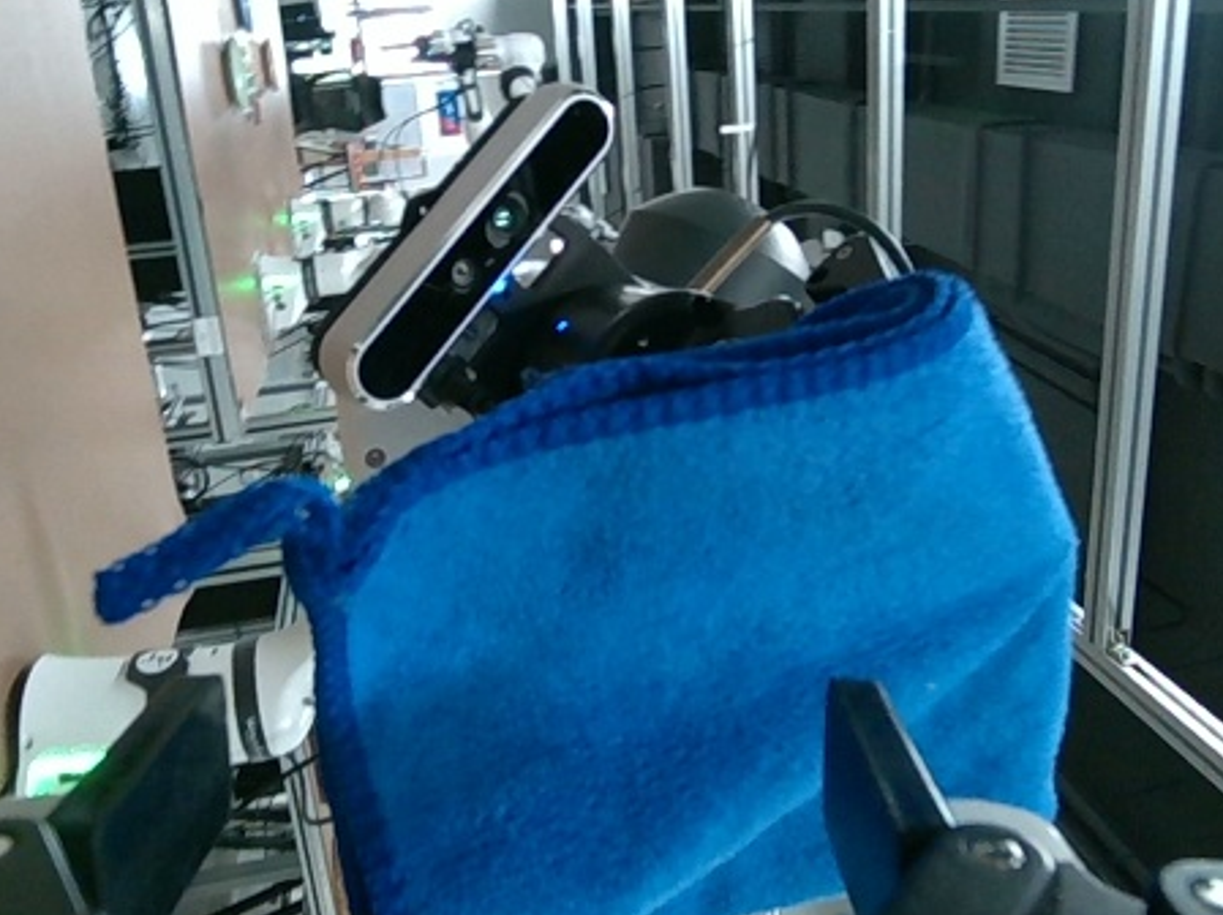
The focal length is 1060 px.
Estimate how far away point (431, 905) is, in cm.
16.2
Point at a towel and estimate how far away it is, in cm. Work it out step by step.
Pixel: (698, 608)
Edges: (322, 771), (1061, 501)
Apparent size = sqrt((1061 - 322)**2 + (771 - 501)**2) = 787 px
Actual size ~ 14.3 cm
Distance from the camera = focal length * actual size / apparent size = 1060 * 14.3 / 787 = 19.3 cm
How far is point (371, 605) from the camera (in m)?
0.165
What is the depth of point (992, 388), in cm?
19.7
